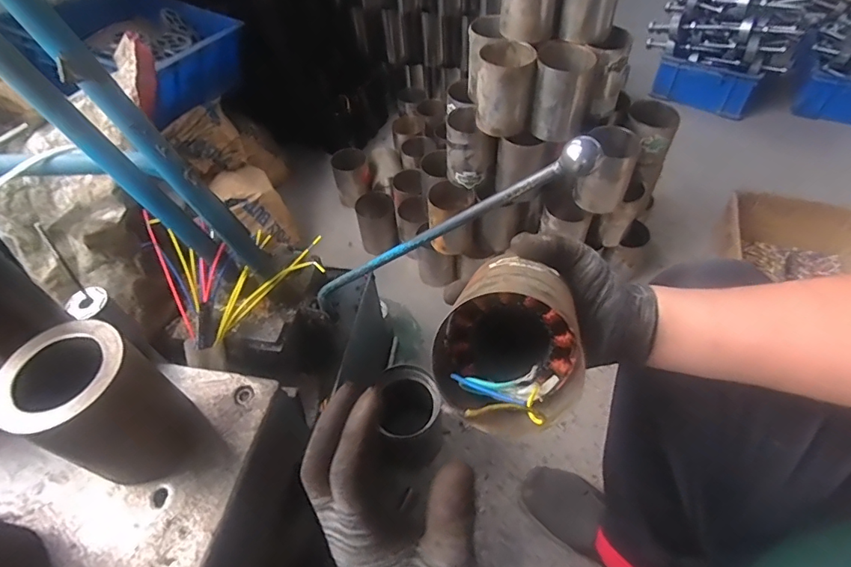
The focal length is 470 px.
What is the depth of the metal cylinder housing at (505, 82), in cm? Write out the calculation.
Edges: (509, 40), (498, 138)
True size ~ 16.9 cm
Apparent size = sqrt((509 - 498)**2 + (138 - 40)**2) = 99 px
Distance = focal length * true size / apparent size = 470 * 16.9 / 99 = 80.2 cm
